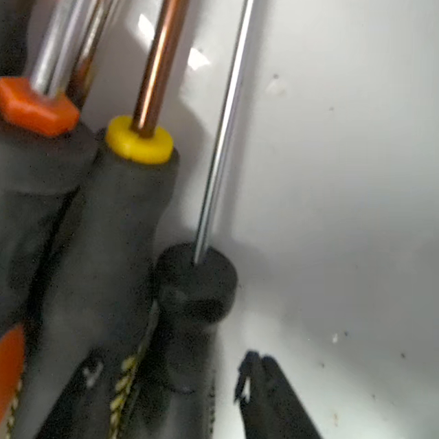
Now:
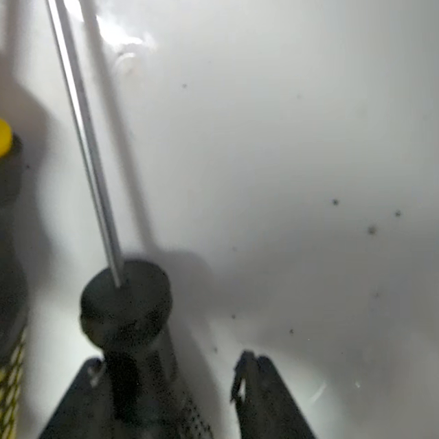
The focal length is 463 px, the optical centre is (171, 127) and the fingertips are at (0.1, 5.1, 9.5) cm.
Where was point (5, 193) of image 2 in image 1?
[166, 195]
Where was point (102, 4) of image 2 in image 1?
[268, 29]
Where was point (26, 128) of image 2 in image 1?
[182, 139]
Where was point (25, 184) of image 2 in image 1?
[175, 190]
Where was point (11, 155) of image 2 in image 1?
[172, 162]
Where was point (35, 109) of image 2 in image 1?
[192, 122]
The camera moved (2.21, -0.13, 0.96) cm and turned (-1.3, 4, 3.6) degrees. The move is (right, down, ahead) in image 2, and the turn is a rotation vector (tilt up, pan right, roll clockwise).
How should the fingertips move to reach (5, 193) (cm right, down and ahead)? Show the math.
In image 1: (166, 195)
Lens distortion: small
Without the rotation = (166, 195) rotated by (1.3, -4, -3.6) degrees = (138, 186)
Disparity in x = 138 - 5 = 133 px
Pixels from centre = 138 - 171 = -33 px
Depth = (focal length * move right - pixels from centre * move ahead) / disparity = (463 * 2.21 - (-33) * 0.96) / 133 = (1023.23 - (-31.68)) / 133 = 1054.91 / 133 = 7.9 cm
Right of the camera = (x - centre x) * depth / focal length = (5 - 171) * 7.9 / 463 = -2.8 cm
Down from the camera = (y - centre y) * depth / focal length = (193 - 127) * 7.9 / 463 = 1.1 cm
Offset = (right, down, depth) - fingertips = (-2.8, 1.1, 7.9) - (0.1, 5.1, 9.5) = (-2.9, -4.0, -1.6) cm
Between the fingers? no
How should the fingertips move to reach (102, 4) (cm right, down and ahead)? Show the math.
In image 1: (268, 29)
Lens distortion: small
Without the rotation = (268, 29) rotated by (1.3, -4, -3.6) degrees = (229, 14)
Disparity in x = 229 - 102 = 127 px
Pixels from centre = 229 - 171 = 58 px
Depth = (focal length * move right - pixels from centre * move ahead) / disparity = (463 * 2.21 - 58 * 0.96) / 127 = (1023.23 - 55.68) / 127 = 967.55 / 127 = 7.6 cm
Right of the camera = (x - centre x) * depth / focal length = (102 - 171) * 7.6 / 463 = -1.1 cm
Down from the camera = (y - centre y) * depth / focal length = (4 - 127) * 7.6 / 463 = -2.0 cm
Offset = (right, down, depth) - fingertips = (-1.1, -2.0, 7.6) - (0.1, 5.1, 9.5) = (-1.2, -7.1, -1.9) cm
Between the fingers? no
